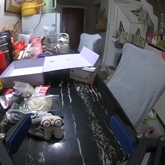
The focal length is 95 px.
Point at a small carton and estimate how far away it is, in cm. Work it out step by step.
Pixel: (82, 74)
Endpoints: (70, 70), (95, 76)
Size in pixels = √((95 − 70)² + (76 − 70)²) = 26 px
Physical size ≈ 12.1 cm
Depth = focal length × physical size ÷ size in pixels = 95 × 12.1 ÷ 26 = 44.2 cm
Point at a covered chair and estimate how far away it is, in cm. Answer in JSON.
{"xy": [142, 82], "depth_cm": 44.4}
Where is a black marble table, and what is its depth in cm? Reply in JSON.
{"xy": [88, 105], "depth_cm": 32.4}
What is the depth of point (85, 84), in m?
0.43
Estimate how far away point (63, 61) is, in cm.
46.7
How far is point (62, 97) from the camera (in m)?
0.35
